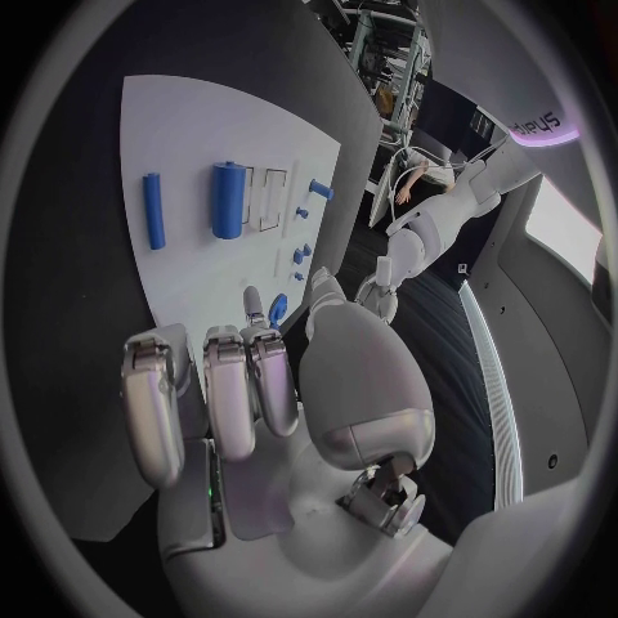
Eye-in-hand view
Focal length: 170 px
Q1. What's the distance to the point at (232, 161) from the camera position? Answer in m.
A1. 0.140 meters

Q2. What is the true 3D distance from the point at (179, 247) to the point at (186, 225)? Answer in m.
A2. 0.019 meters

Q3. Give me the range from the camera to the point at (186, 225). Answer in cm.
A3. 13.9 centimeters

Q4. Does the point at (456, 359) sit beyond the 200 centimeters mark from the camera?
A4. no

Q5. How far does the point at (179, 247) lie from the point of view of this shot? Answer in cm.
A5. 14.3 centimeters

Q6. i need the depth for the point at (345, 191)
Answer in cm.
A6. 47.3 centimeters

